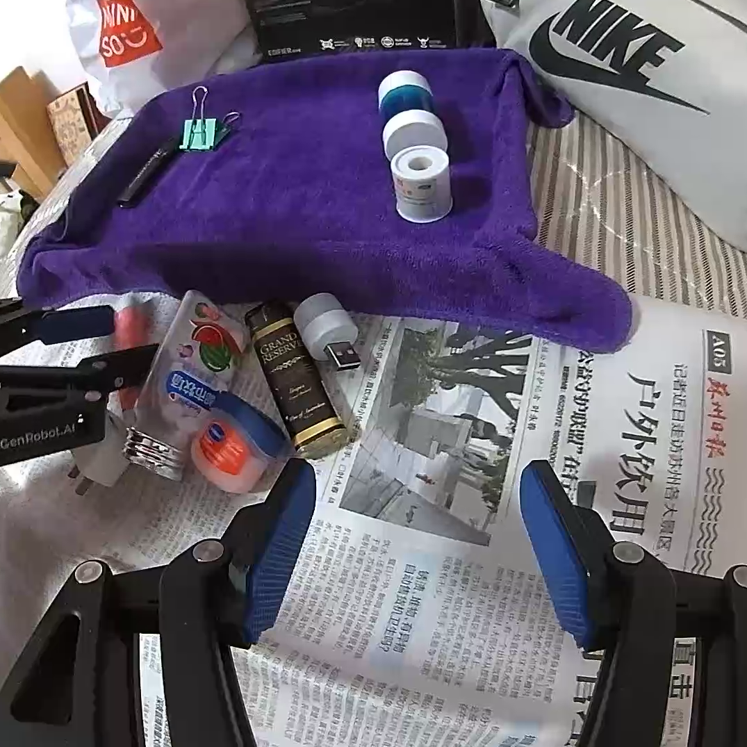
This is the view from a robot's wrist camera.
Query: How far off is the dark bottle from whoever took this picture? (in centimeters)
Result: 17.5 cm
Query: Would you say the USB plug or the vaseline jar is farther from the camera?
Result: the USB plug
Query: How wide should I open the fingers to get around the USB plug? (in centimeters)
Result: 2.3 cm
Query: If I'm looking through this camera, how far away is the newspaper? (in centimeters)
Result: 13.4 cm
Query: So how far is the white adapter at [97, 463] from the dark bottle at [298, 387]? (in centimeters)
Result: 10.6 cm
